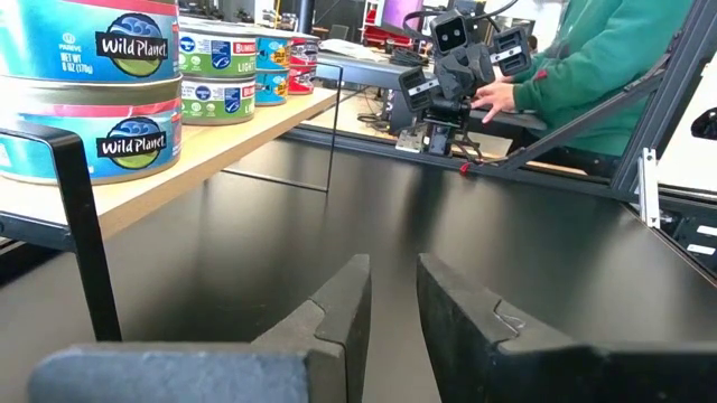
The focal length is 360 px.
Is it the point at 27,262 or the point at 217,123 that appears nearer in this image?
the point at 217,123

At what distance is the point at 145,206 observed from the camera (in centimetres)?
17.1

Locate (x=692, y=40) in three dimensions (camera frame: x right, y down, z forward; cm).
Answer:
(54.7, -27.2, 59.4)

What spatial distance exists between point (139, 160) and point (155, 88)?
3.5 cm

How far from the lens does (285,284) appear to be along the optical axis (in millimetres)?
361

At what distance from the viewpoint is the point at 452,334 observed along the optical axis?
0.241 feet

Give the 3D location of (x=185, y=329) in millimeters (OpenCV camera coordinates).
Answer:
(-144, 102, 295)

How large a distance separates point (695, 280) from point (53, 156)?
66.3cm

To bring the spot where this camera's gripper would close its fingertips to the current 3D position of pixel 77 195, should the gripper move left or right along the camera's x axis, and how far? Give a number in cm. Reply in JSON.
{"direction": "left", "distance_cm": 11.3}

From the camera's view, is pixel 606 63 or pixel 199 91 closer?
pixel 199 91

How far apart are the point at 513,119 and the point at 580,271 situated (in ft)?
1.515

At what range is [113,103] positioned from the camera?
0.155 meters

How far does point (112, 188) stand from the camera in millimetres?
165

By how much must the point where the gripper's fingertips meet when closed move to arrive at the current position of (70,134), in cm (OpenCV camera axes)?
(-11.3, -4.4, 1.7)

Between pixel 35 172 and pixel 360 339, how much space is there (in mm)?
171

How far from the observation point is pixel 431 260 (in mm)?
100

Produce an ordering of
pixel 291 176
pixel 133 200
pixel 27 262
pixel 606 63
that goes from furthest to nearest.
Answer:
1. pixel 606 63
2. pixel 291 176
3. pixel 27 262
4. pixel 133 200

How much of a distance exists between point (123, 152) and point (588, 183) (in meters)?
0.813

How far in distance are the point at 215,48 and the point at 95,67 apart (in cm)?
11.3

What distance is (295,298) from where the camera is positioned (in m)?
0.345

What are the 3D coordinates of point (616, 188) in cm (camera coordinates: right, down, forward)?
(51.2, -3.3, 72.1)

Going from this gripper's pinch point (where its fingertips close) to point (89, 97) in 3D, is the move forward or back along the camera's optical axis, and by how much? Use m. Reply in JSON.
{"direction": "forward", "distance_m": 0.039}

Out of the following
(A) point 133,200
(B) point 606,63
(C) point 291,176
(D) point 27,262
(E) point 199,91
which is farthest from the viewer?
(B) point 606,63

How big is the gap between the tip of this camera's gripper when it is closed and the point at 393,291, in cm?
27.5

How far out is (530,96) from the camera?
2.641 feet

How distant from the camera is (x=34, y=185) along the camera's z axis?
160 mm
